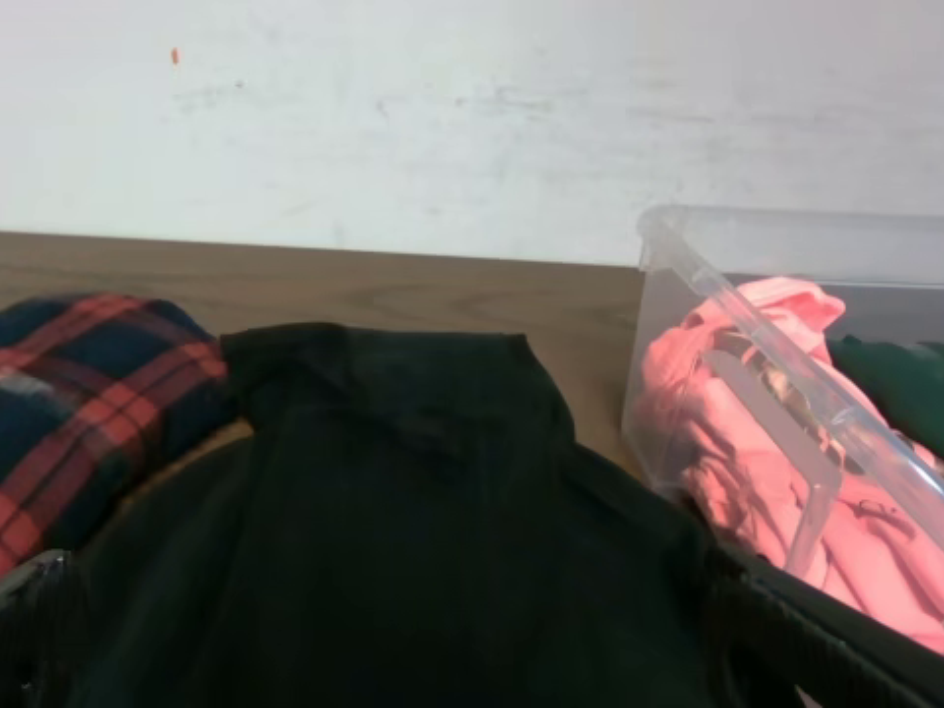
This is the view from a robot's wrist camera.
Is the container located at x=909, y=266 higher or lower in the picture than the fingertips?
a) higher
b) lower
a) higher
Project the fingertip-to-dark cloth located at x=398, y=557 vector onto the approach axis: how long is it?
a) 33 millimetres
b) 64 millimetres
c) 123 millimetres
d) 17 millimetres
c) 123 millimetres
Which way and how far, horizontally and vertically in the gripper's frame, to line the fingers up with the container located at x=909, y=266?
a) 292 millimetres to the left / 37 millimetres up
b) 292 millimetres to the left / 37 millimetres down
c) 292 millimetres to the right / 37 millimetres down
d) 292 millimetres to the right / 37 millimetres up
c) 292 millimetres to the right / 37 millimetres down
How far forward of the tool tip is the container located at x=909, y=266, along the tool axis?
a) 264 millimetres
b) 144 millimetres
a) 264 millimetres
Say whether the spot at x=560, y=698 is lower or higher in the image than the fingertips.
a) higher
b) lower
b) lower
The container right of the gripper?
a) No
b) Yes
b) Yes
